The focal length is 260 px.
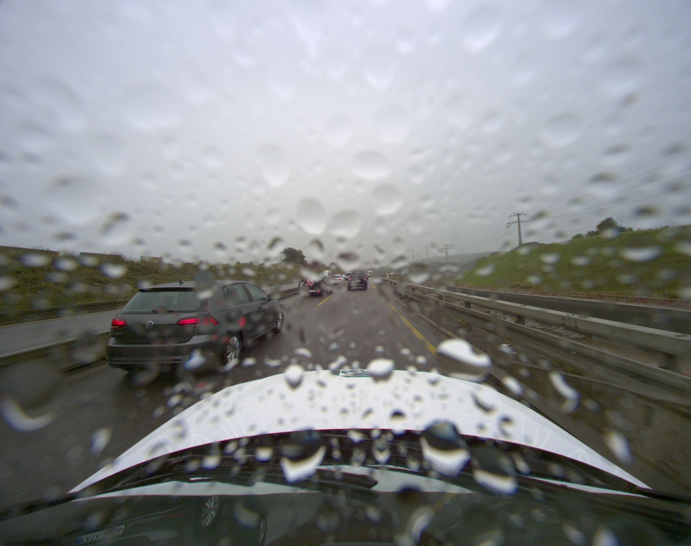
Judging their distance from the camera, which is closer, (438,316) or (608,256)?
(608,256)

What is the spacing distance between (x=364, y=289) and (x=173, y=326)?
1954cm

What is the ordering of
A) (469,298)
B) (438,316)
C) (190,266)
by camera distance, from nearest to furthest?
(469,298), (438,316), (190,266)

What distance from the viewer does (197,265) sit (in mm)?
37787

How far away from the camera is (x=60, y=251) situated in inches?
767

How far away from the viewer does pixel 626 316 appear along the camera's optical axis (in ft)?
6.30

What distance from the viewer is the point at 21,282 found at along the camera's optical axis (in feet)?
48.2

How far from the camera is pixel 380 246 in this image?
20.1 m

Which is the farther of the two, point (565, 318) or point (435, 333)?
point (435, 333)

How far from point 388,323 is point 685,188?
6544mm

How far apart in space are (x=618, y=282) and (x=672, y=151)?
956mm

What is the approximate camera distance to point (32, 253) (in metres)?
17.7

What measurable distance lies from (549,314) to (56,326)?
13213 mm

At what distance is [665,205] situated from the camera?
182cm

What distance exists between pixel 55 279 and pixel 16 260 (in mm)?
2049

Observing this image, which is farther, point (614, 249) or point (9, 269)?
point (9, 269)

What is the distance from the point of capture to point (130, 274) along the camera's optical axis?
74.4ft

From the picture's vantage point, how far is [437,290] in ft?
27.3

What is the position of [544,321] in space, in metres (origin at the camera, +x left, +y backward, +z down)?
(-2.71, -3.60, 0.69)

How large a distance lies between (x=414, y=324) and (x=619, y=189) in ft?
19.6

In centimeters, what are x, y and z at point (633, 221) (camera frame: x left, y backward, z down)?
(-211, -193, -37)

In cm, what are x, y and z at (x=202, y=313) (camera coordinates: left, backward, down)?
(198, -346, 56)

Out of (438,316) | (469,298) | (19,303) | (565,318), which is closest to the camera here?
(565,318)
